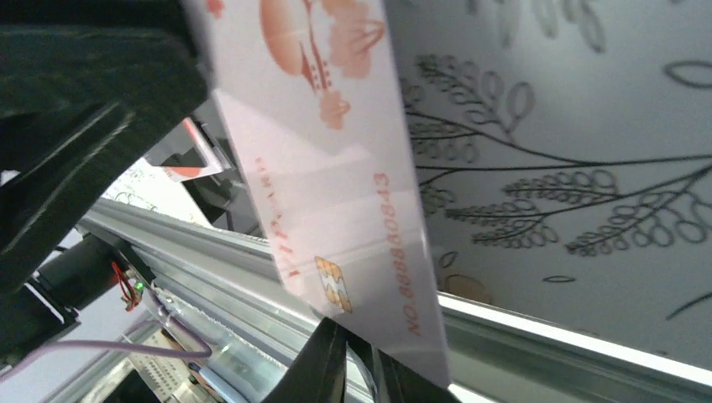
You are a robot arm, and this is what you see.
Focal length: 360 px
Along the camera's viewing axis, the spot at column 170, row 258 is 254 mm out.
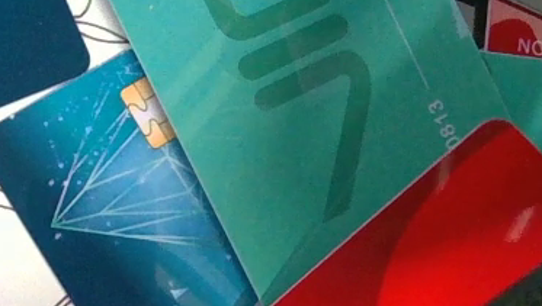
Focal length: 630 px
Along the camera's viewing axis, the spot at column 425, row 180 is 92 mm out.
